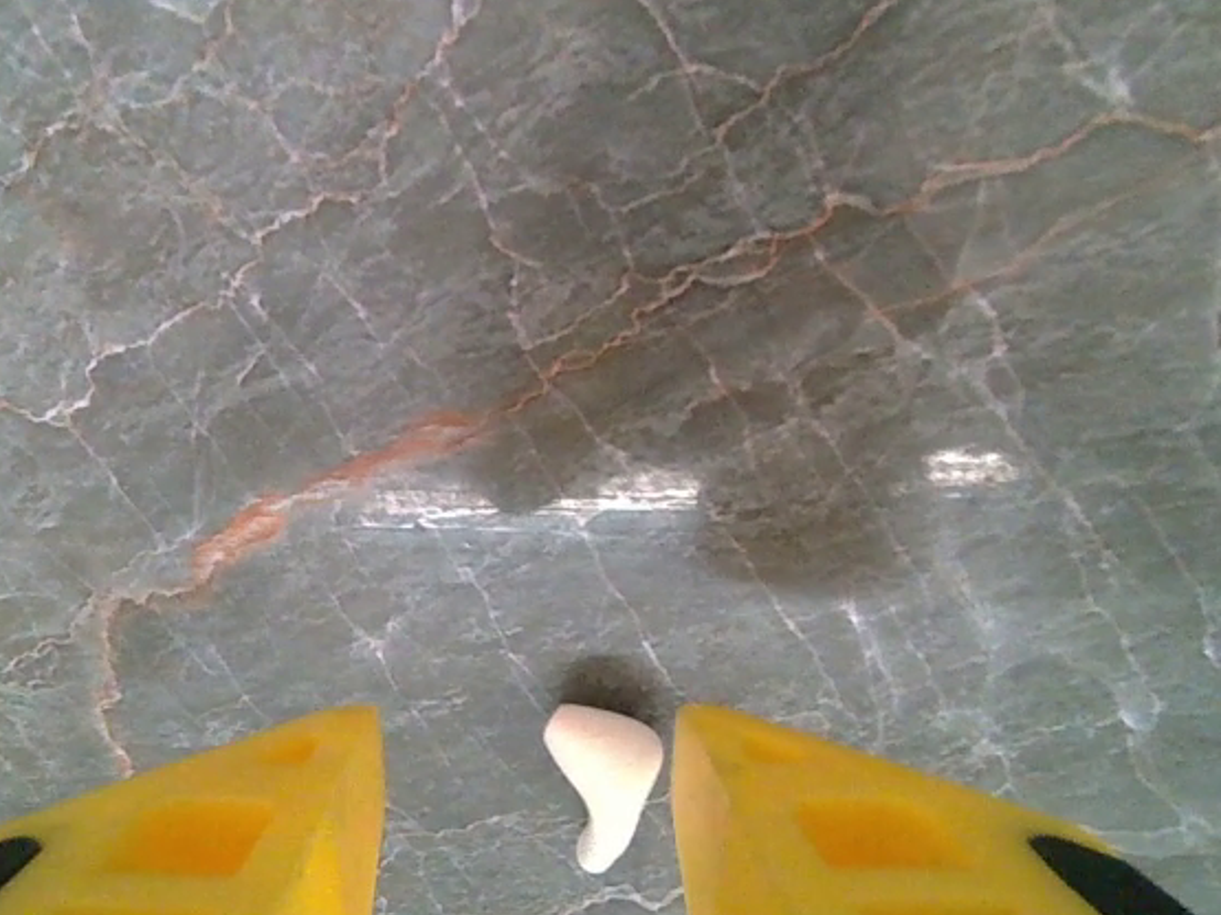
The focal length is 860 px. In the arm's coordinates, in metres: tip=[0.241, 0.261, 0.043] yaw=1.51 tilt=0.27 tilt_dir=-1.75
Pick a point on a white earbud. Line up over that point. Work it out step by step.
White earbud: at (603, 777)
Going straight down, the gripper lands at: (580, 603)
Gap right in the image ≈ 0.005 m
Gap up in the image ≈ -0.023 m
Image right, in the arm's axes = (cos(yaw), sin(yaw)) = (cos(1.51), sin(1.51)) = (0.061, 0.998)
Image up, in the arm's axes = (-sin(yaw), cos(yaw)) = (-0.998, 0.061)
Move = gap right × image right + gap up × image up = 0.005 × (0.061, 0.998) + (-0.023) × (-0.998, 0.061) = (0.023, 0.004) m
Goal = tip + move = (0.241, 0.261) + (0.023, 0.004) = (0.264, 0.265) m
Distance to move = √(0.023² + 0.004²) = 0.023 m
Lined up before moving (within 0.02 m)? 0.023 ≥ 0.02, so no
